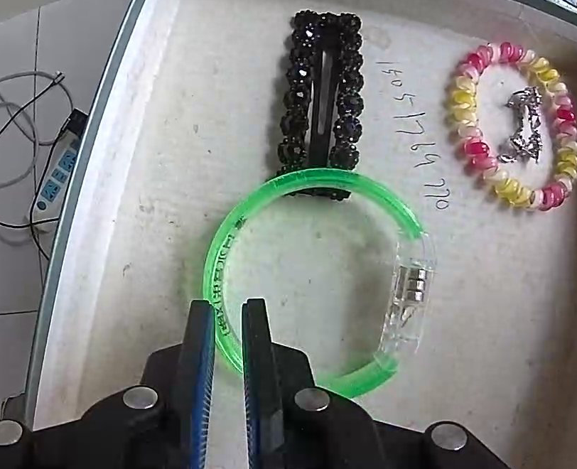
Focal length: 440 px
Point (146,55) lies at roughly 6.2 inches from the camera.
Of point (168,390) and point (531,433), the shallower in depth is point (168,390).
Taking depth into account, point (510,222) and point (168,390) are 5.6 inches apart.
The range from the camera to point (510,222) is 6.4 inches.
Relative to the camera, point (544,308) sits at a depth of 6.2 inches.
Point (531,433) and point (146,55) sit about 8.8 inches from each other.
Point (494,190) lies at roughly 6.4 inches from the camera.
